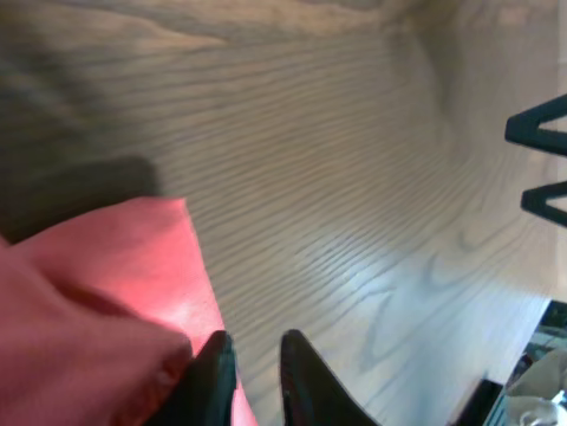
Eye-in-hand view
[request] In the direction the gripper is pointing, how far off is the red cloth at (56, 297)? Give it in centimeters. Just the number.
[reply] 2.7
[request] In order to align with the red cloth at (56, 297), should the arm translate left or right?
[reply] left
